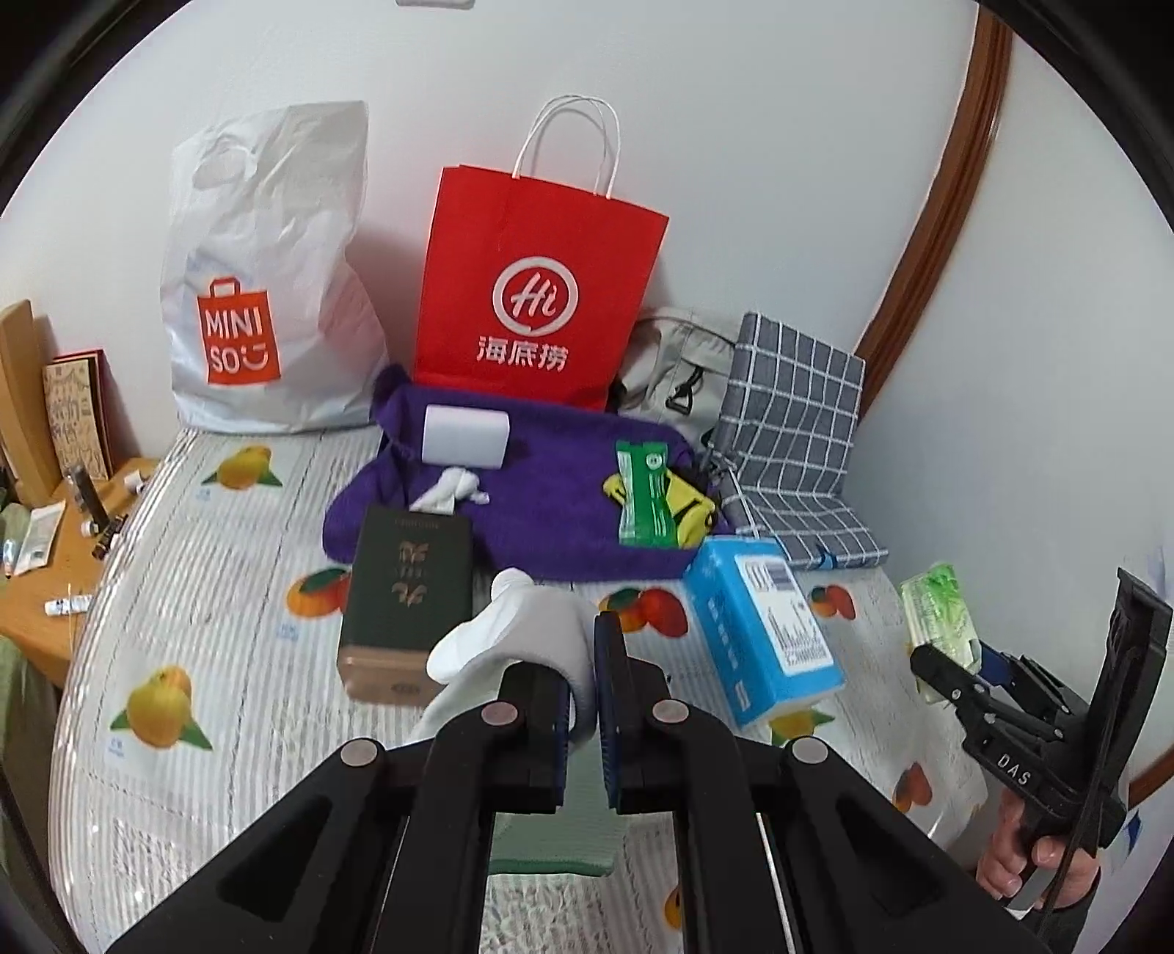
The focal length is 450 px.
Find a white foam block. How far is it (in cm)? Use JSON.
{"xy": [458, 435], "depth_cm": 40.7}
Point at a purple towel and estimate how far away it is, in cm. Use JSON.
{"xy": [548, 521], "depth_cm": 41.3}
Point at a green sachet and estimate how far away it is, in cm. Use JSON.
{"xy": [646, 518], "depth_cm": 42.2}
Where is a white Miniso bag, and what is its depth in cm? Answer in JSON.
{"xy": [275, 332], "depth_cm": 29.3}
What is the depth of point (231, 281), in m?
0.246
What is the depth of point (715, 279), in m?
0.551
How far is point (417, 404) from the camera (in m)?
0.448
